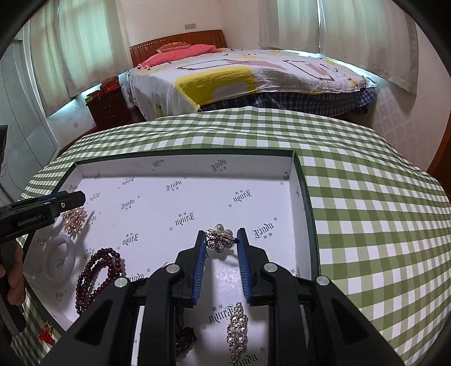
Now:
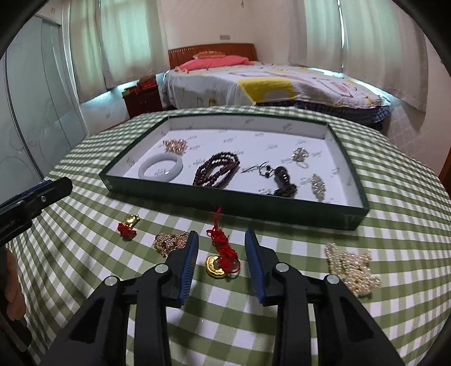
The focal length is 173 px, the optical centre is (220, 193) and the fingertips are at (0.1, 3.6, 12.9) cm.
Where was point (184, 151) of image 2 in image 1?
[80, 227]
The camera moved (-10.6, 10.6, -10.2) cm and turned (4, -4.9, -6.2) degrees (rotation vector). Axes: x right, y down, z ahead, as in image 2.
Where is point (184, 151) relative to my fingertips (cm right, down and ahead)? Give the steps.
Same point in image 1: (80, 227)
Lens distortion: too large to triangulate
Depth by eye ≈ 28.1 cm
Right of the camera ≈ -6.1 cm
Down from the camera ≈ -7.1 cm
From the fingertips = (right, down, depth) - fingertips = (-6.1, -7.1, 28.1) - (0.1, 3.6, 12.9) = (-6.2, -10.7, 15.2) cm
Between the fingers? no
